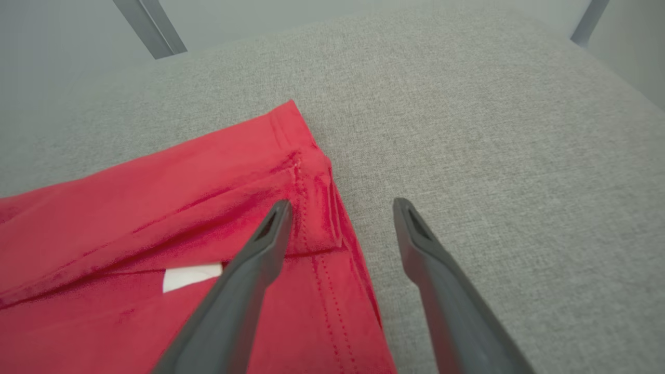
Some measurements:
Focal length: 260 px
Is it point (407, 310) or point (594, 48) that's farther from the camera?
My answer is point (594, 48).
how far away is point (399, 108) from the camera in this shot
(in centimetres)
I'd say 17.7 centimeters.
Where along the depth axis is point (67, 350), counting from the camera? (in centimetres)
10.4 centimeters or so.
